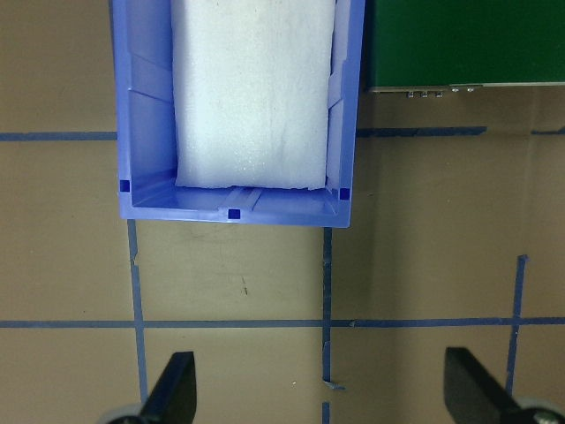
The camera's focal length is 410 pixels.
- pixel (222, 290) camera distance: 517 millimetres
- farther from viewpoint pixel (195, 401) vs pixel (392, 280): Pixel (392, 280)
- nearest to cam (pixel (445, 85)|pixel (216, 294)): Pixel (445, 85)
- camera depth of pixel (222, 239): 505 millimetres
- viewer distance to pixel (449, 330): 525 millimetres
